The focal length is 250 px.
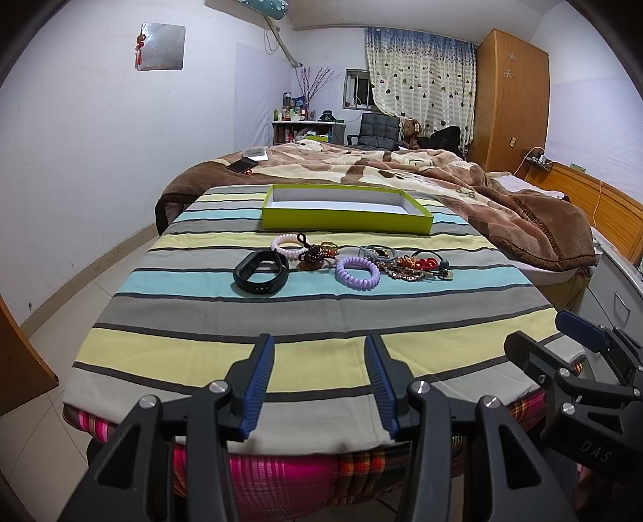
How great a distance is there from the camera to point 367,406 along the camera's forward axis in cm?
14.8

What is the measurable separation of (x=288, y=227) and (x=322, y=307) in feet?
0.58

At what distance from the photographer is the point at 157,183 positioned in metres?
1.33

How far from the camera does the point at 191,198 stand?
803mm

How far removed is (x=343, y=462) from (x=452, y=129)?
9.665 ft

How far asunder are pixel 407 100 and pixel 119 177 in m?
2.77

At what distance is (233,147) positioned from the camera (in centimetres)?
193.9

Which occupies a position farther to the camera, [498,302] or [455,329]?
[498,302]

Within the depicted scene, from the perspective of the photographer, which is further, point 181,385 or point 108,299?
point 108,299

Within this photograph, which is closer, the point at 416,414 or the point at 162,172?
the point at 416,414

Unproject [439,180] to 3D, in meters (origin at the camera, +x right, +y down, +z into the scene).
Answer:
(0.606, -0.478, 1.063)

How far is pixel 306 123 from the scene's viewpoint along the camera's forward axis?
7.657ft

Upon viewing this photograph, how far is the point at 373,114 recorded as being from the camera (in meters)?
2.28

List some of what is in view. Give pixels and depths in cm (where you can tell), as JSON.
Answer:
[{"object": "pink coil band", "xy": [287, 243]}, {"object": "phone", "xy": [243, 164], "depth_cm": 95.6}, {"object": "brown blanket", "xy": [502, 200], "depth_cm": 87.9}, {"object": "shallow lime-green box", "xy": [346, 219], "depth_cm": 36.3}, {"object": "purple coil band", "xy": [358, 273]}, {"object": "black wristband", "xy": [261, 275]}]

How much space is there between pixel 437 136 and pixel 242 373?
9.352 feet

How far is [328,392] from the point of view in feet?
0.52

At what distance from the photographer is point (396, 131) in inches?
87.87

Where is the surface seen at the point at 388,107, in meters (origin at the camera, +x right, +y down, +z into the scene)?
(0.773, -1.849, 2.177)
